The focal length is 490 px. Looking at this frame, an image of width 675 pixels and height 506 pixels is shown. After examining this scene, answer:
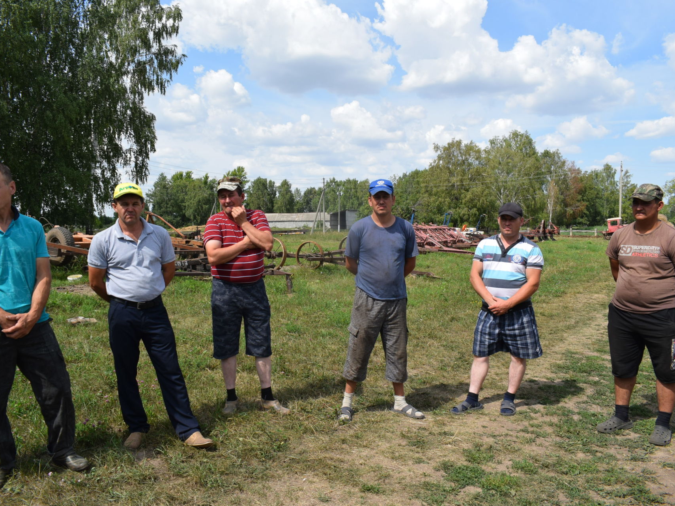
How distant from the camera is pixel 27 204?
1902cm

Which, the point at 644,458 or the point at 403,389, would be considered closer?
the point at 644,458

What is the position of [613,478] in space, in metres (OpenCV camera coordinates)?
(1.75, 1.43, 3.16)

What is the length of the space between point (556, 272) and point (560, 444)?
11445 mm

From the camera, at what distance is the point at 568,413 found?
429 cm

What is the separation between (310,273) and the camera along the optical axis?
12266 millimetres

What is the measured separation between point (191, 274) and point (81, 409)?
6.48m

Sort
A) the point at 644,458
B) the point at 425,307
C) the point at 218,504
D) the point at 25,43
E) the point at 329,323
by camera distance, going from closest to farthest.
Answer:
the point at 218,504 < the point at 644,458 < the point at 329,323 < the point at 425,307 < the point at 25,43

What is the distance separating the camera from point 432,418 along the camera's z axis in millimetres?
4163

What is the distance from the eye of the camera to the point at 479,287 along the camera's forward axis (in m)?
4.33

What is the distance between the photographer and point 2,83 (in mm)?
17679

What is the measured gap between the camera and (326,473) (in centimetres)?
318

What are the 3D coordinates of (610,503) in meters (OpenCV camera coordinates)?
(1.58, 1.45, 2.89)

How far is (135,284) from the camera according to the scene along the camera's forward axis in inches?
130

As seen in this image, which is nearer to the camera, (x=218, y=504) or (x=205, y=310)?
(x=218, y=504)

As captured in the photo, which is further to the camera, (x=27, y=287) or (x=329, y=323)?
(x=329, y=323)

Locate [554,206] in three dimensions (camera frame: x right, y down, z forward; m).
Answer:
(26.79, -5.78, 61.22)

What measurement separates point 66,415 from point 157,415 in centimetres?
91

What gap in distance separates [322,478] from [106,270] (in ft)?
6.66

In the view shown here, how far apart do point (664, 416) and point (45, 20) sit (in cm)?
2384

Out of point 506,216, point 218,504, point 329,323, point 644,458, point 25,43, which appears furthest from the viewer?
point 25,43

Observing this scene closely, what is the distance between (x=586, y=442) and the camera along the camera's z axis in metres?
3.73

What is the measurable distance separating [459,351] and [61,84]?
19.6m
